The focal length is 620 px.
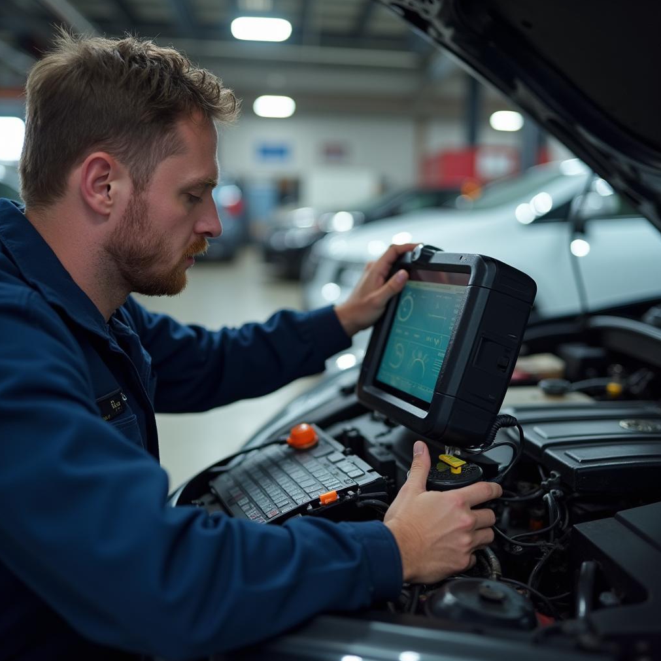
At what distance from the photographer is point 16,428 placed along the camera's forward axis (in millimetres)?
701

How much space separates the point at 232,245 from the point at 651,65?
10013 millimetres

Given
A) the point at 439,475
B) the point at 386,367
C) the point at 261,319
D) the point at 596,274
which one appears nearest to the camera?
the point at 439,475

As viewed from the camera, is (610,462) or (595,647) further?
(610,462)

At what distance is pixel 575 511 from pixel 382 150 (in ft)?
48.6

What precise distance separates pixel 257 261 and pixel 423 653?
37.2 feet

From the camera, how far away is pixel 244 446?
148cm

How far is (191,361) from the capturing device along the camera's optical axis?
4.77 ft

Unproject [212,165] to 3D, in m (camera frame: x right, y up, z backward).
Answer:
(-0.20, 0.28, -1.06)

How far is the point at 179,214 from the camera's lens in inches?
40.3

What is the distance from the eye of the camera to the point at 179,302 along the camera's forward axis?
271 inches

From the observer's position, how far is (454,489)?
3.02 feet

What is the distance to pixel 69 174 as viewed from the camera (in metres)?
0.97

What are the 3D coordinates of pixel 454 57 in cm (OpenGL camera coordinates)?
(27, 59, -135)

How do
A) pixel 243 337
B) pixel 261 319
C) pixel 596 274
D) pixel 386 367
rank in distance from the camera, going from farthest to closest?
pixel 261 319 → pixel 596 274 → pixel 243 337 → pixel 386 367

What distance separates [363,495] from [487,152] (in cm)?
1183

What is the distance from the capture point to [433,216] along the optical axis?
161 inches

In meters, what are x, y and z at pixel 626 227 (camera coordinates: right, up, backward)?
(1.50, 0.52, -3.16)

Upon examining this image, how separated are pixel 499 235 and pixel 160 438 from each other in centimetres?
206

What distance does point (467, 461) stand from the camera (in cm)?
104

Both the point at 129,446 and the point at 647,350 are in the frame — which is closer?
the point at 129,446

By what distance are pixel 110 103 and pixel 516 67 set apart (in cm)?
81
